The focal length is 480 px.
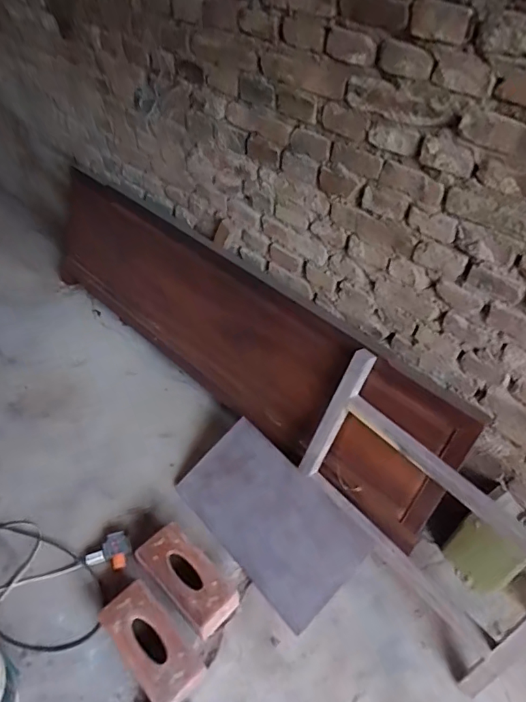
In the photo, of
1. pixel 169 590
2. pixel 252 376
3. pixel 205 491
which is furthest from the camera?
pixel 252 376

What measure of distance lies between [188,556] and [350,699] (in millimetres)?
493

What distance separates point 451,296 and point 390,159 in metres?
0.334

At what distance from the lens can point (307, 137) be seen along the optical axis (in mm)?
1177

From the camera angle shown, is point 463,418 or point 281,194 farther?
point 281,194

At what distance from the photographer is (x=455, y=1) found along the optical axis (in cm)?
81.5

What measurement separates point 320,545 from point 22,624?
774 millimetres

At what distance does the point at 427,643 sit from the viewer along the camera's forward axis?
1183mm

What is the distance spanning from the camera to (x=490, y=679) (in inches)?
42.41

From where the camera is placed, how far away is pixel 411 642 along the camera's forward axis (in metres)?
1.187

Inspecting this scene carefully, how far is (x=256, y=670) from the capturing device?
3.739ft

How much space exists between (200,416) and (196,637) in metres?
0.692

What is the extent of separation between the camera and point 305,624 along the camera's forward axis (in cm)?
121.2

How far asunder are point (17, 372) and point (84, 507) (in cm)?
61.5

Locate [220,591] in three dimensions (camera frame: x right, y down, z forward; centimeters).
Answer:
(-10.2, 58.3, 116.0)

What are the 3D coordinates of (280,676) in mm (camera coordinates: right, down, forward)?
(42, 765, 1128)

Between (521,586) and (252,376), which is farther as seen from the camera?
(252,376)

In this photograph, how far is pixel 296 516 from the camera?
1.343 m

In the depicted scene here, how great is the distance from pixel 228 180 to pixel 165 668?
127.4cm

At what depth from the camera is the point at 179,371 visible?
182.8cm

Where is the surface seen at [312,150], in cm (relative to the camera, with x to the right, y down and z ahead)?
(12.0, -49.0, 117.7)

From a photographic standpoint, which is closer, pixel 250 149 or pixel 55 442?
pixel 250 149

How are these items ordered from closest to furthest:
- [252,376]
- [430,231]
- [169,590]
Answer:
[430,231], [169,590], [252,376]
